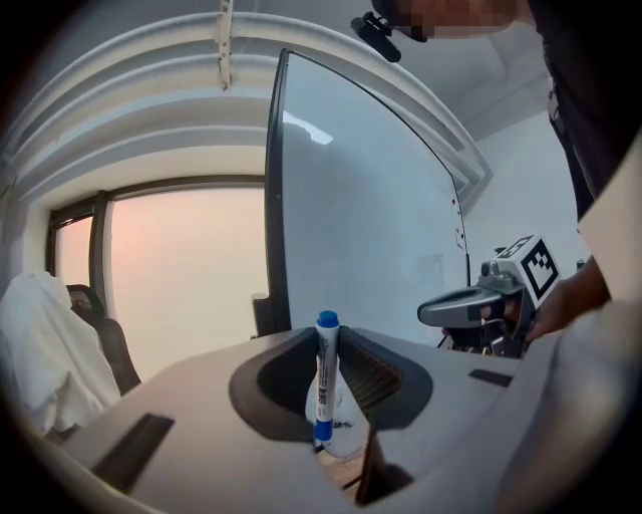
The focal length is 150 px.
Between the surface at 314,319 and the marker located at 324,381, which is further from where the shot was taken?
The surface at 314,319.
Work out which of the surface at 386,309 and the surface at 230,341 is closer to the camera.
The surface at 386,309.
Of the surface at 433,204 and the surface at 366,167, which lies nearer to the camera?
The surface at 366,167.
